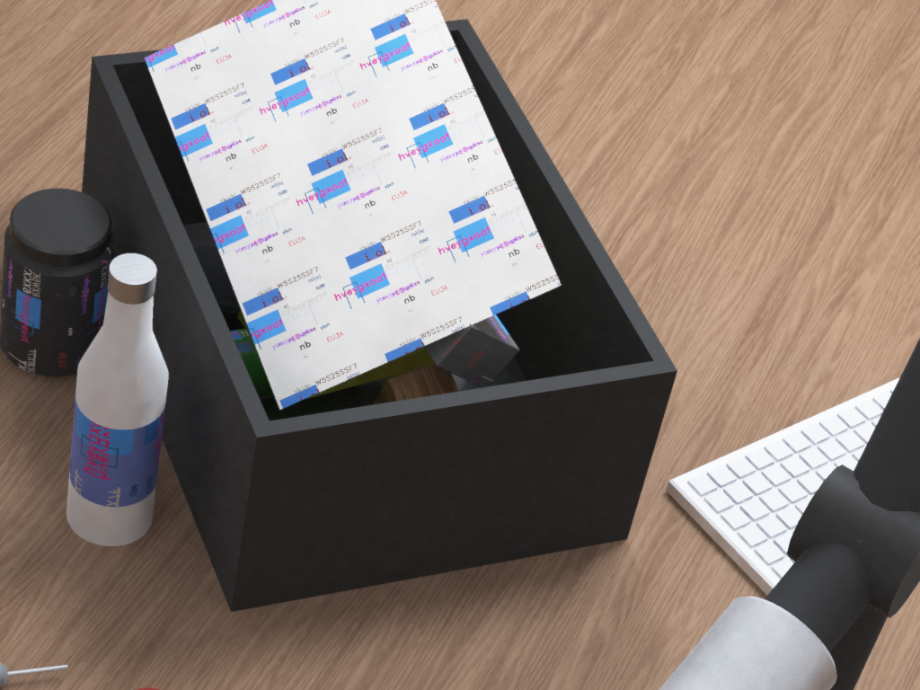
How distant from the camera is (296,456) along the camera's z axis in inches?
65.63

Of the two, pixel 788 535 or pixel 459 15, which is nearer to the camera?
pixel 788 535

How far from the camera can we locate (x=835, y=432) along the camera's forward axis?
6.415ft

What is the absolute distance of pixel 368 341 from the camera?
1.766 m

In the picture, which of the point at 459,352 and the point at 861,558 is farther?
the point at 459,352

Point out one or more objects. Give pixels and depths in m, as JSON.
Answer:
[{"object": "bottle", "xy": [119, 413], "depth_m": 1.693}]

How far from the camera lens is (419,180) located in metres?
1.800

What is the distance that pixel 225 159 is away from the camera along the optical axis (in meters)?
1.835

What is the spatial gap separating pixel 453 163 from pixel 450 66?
75 millimetres

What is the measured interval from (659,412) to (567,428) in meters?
0.070

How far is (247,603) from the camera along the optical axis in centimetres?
175.5

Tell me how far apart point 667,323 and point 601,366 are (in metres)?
0.220

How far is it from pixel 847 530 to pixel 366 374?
0.570 m

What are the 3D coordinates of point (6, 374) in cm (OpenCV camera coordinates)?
(-33.1, 2.1, 188.6)

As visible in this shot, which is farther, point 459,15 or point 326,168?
point 459,15

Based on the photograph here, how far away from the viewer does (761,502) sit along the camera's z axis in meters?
1.888

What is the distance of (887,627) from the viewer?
72.45 inches

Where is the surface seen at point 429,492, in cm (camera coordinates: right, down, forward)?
(-2.0, 10.0, 174.3)
